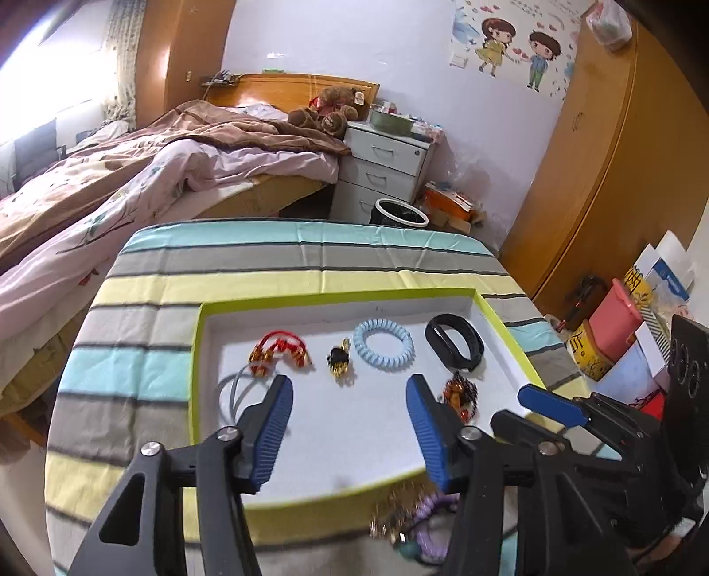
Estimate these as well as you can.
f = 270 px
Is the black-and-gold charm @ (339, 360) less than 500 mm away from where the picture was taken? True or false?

True.

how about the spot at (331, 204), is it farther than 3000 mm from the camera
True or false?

False.

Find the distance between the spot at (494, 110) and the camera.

1072 mm.

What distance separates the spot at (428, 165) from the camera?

1224 mm.

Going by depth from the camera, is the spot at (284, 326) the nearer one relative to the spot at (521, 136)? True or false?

True.

